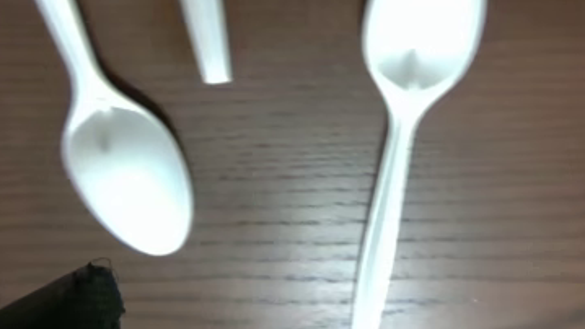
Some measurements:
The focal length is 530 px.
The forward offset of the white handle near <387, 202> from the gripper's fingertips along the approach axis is 9 centimetres.
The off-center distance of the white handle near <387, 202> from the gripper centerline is 1 centimetre to the right.
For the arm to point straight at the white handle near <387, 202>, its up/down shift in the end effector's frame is 5 centimetres down.
